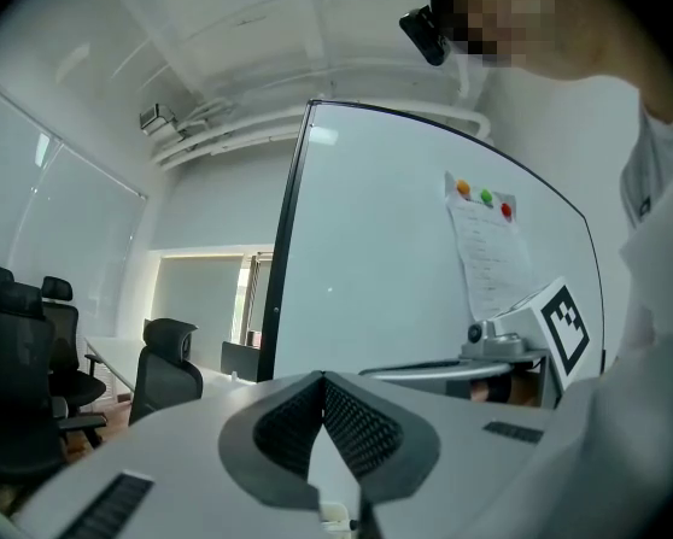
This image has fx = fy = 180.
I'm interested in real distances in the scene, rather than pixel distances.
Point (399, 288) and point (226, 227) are 5.5 feet apart.
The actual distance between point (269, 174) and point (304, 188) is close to 5.4 feet.
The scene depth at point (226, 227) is 4.8 feet.
